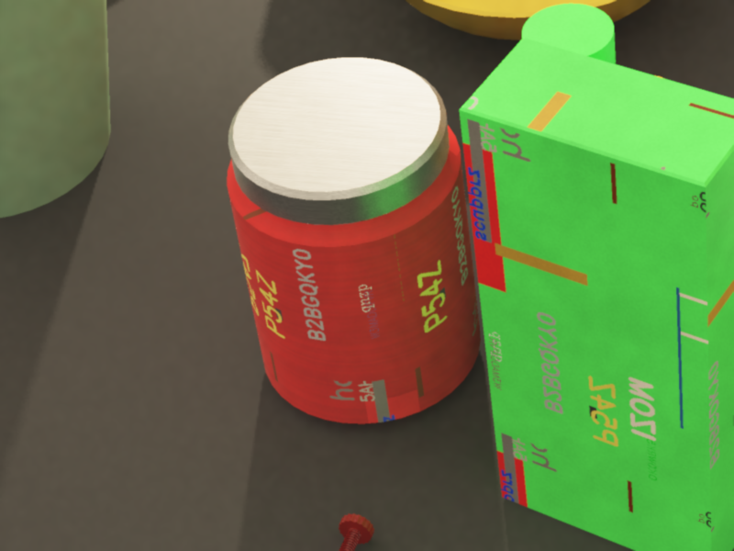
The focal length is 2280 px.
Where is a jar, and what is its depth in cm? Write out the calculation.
Position in the image: (354, 239)
Edge pixels: (321, 60), (395, 419)
Apparent size = sqrt((395 - 321)^2 + (419 - 60)^2) = 367 px
Real size ≈ 13.1 cm
Depth = focal length * real size / apparent size = 2280 * 13.1 / 367 = 81.4 cm
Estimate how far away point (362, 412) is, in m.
0.817
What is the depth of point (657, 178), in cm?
64.7
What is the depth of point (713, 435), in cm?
71.2
